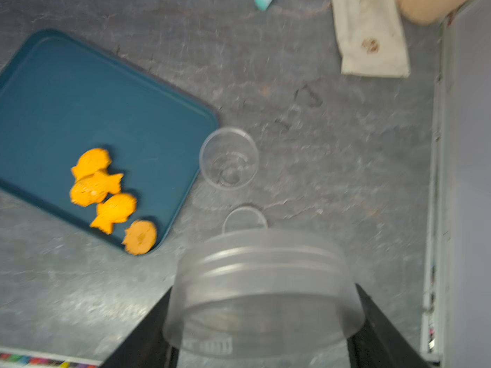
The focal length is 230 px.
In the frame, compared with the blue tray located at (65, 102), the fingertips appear lower.
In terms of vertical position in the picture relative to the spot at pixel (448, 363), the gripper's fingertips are further up.
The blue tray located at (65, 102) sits 0.349 metres from the camera.
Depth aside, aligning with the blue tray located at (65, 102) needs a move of 0.295 metres to the left and 0.013 metres up.
